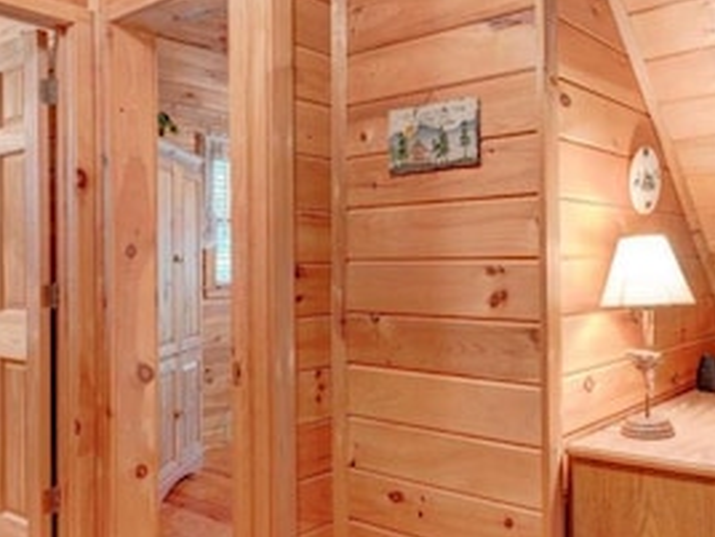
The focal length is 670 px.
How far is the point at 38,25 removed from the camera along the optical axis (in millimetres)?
2763

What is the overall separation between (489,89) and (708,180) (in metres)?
0.82

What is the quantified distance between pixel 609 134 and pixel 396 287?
25.8 inches

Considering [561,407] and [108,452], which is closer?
[561,407]

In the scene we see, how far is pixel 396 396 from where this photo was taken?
5.56 feet

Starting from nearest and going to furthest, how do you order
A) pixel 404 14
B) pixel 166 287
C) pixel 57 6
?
pixel 404 14 → pixel 57 6 → pixel 166 287

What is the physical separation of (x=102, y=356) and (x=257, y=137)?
1.31m

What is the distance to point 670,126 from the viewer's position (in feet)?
5.70

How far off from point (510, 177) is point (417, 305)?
0.40 meters

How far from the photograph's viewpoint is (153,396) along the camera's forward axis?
278 centimetres

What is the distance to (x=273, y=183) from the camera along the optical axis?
5.64 ft

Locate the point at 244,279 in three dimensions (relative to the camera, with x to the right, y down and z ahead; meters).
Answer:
(-0.25, 0.02, 1.76)

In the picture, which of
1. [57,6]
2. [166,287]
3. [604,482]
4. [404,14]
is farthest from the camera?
[166,287]

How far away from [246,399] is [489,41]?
102 centimetres

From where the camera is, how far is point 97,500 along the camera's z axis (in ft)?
9.00

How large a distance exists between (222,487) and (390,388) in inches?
99.6

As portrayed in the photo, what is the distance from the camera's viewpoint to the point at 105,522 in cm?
274

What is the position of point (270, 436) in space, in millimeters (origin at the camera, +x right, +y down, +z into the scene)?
(-179, 401, 1718)

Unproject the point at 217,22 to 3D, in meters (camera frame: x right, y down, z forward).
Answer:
(-0.66, -1.27, 3.74)

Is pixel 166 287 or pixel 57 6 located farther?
pixel 166 287

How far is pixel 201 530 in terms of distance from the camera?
11.1 feet

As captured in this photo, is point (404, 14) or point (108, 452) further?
point (108, 452)

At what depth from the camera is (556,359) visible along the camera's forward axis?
139 cm
